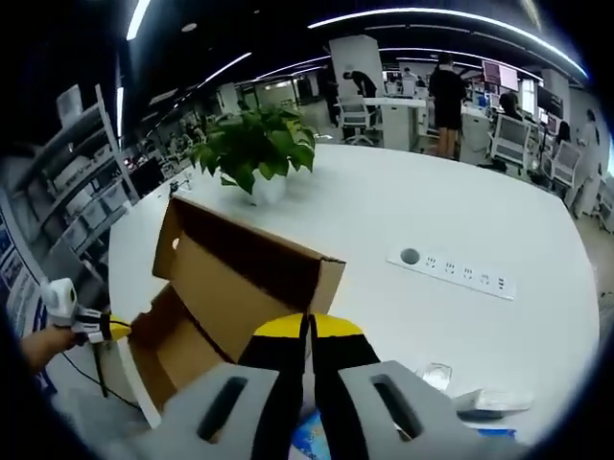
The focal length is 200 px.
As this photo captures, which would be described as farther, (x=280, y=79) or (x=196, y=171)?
(x=280, y=79)

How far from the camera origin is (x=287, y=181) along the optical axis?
2.370 ft

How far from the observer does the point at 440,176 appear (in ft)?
1.844

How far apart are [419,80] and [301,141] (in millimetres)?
5292

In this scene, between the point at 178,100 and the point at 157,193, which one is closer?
the point at 157,193

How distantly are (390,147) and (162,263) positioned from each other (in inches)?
120.92

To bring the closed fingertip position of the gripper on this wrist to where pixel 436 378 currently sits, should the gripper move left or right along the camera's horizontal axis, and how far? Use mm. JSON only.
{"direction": "right", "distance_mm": 99}

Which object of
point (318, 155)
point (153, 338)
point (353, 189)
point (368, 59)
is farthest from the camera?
point (368, 59)

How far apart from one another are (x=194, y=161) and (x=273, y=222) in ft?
0.999

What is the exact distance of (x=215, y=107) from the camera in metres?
5.022

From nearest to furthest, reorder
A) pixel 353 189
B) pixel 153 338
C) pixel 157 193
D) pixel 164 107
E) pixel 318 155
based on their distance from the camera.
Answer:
pixel 153 338
pixel 353 189
pixel 318 155
pixel 157 193
pixel 164 107

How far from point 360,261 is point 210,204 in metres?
0.611

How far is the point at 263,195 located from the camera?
0.599m

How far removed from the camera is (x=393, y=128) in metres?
2.461

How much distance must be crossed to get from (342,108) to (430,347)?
10.895ft

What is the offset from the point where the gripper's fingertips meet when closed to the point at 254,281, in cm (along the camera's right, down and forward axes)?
(-6.4, -0.1, 6.5)

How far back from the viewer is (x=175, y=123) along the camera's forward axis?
15.297 feet

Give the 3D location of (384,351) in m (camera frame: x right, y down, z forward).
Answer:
(0.110, 0.180, 0.237)

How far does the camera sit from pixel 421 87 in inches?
135.87

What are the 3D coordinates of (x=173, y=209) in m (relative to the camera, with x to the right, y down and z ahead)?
(-0.224, -0.029, 0.282)

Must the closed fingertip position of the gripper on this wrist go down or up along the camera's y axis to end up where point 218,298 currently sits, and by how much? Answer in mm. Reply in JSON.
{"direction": "down", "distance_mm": 32}

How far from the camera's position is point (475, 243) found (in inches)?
13.08

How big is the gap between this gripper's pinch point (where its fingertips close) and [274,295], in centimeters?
6.4

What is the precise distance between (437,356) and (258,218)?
0.541 m

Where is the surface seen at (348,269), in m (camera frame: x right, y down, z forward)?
(0.077, 0.082, 0.371)

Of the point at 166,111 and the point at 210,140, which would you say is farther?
the point at 166,111

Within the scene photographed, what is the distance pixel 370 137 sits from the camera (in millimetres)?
2949
